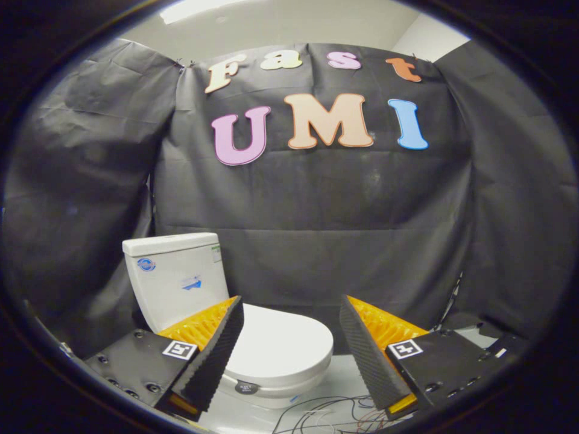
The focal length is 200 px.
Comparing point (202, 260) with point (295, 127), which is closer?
point (202, 260)

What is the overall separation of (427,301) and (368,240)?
477 mm

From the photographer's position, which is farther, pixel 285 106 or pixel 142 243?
pixel 285 106

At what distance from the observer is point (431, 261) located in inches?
26.77

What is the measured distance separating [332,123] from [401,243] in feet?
2.091

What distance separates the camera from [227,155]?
0.802 metres

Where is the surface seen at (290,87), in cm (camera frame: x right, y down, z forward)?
(-0.3, -67.8, 71.6)

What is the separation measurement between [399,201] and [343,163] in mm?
291

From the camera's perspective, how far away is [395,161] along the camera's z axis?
2.274 ft

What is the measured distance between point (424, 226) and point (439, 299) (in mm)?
435

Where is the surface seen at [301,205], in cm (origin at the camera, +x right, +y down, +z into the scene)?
(4.6, -5.4, 78.1)

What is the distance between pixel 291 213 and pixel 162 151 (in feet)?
2.509

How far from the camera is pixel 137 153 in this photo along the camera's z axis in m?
0.663

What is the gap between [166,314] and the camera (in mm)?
439

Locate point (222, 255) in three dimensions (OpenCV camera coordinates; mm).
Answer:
(-302, 198, 840)

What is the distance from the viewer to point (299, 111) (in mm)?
719

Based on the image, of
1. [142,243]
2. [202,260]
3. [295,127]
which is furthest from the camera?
[295,127]

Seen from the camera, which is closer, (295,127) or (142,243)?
(142,243)

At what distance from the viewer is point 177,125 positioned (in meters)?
0.824

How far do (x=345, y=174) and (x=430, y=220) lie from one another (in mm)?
449

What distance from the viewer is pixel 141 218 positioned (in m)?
0.718

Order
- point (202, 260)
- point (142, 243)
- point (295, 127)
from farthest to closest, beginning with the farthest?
point (295, 127) → point (202, 260) → point (142, 243)

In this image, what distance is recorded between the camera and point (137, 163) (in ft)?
2.234
